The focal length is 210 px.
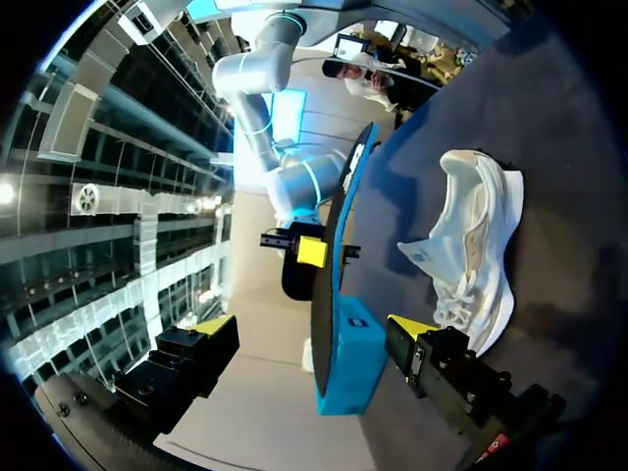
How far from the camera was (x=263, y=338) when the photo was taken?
244.9cm

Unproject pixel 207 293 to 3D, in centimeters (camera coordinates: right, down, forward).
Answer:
(-375.3, 191.5, 658.4)

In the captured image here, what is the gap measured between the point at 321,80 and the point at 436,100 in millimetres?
2204

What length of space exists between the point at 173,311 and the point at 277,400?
5.012 m

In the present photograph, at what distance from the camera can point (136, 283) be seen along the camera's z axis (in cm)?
338.6

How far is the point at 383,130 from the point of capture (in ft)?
6.962

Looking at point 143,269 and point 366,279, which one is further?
point 143,269

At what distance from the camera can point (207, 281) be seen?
666.6cm

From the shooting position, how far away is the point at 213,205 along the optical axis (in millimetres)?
6452

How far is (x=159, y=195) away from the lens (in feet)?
12.972

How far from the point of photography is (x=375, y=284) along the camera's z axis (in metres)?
0.658

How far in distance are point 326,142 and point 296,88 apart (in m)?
0.789

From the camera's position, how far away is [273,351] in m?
2.320

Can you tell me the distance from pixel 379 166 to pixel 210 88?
6.396m

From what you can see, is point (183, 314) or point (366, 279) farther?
point (183, 314)

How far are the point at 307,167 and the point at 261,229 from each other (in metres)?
2.177

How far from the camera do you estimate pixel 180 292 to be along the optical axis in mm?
5291

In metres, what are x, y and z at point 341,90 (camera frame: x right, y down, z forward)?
(0.344, -1.748, 1.953)

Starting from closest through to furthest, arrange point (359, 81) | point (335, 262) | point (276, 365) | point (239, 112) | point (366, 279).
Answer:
1. point (335, 262)
2. point (239, 112)
3. point (366, 279)
4. point (359, 81)
5. point (276, 365)

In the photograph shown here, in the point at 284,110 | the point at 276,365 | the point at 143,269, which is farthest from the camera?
the point at 143,269

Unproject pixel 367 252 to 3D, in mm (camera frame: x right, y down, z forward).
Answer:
(215, 48, 793)

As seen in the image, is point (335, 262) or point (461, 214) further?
point (461, 214)

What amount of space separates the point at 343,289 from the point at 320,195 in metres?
0.716
